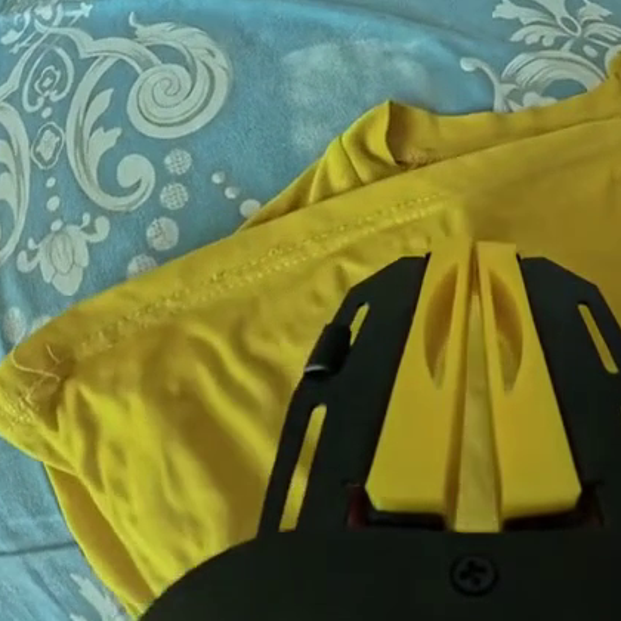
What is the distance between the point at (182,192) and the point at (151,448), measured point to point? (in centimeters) 15 centimetres
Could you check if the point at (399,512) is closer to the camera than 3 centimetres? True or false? false
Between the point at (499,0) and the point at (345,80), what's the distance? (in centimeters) 18 centimetres
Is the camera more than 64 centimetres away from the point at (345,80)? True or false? false
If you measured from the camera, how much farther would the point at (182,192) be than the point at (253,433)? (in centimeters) 6 centimetres
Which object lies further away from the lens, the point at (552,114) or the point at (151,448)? the point at (552,114)
